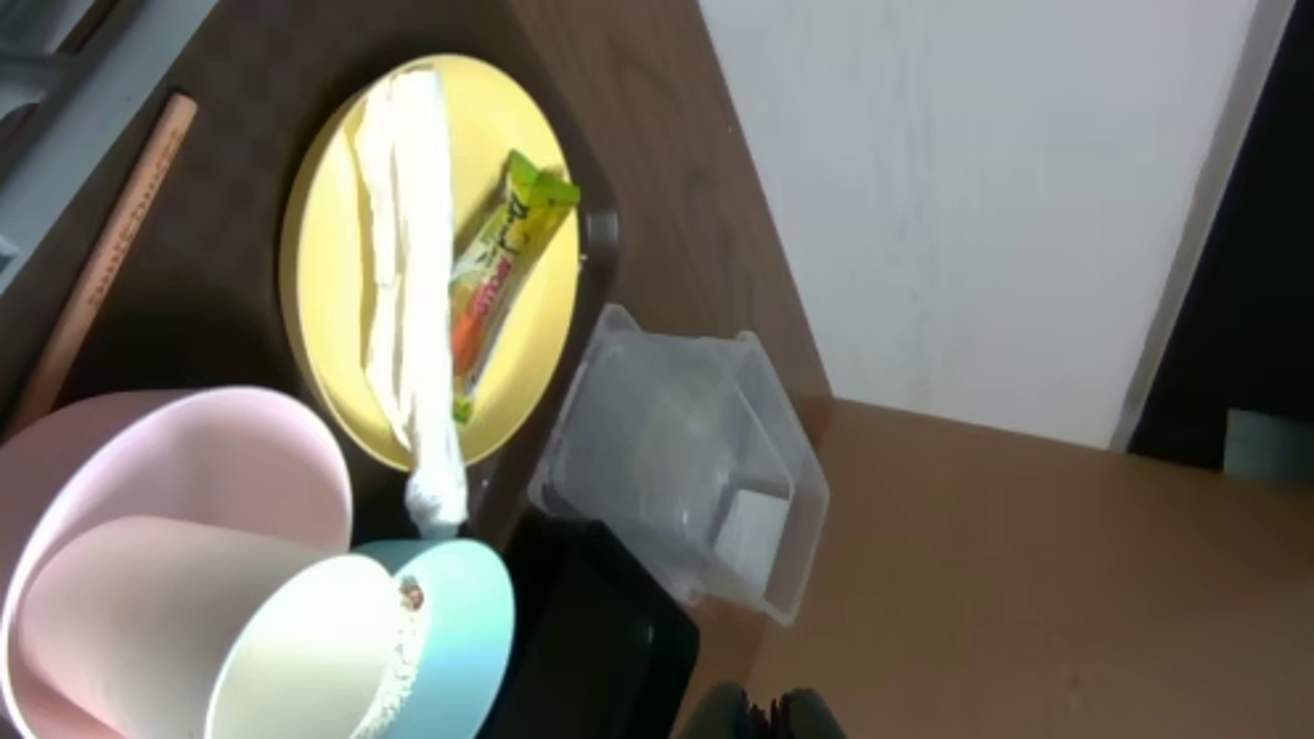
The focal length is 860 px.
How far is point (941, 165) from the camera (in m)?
0.685
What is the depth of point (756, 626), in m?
1.013
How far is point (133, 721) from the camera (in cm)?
23.3
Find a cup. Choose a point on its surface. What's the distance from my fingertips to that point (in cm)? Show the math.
Where the fingertips would meet: pixel (758, 726), depth ≈ 9.5 cm
Cup: pixel (210, 631), depth ≈ 22.8 cm
Forward = object depth - fingertip depth = 22.8 - 9.5 = 13.3 cm
Right of the fingertips ≈ -14.8 cm
Down from the fingertips ≈ 2.2 cm
Distance = √(forward² + right² + down²) = √(13.3² + (-14.8)² + 2.2²) = 20.0 cm
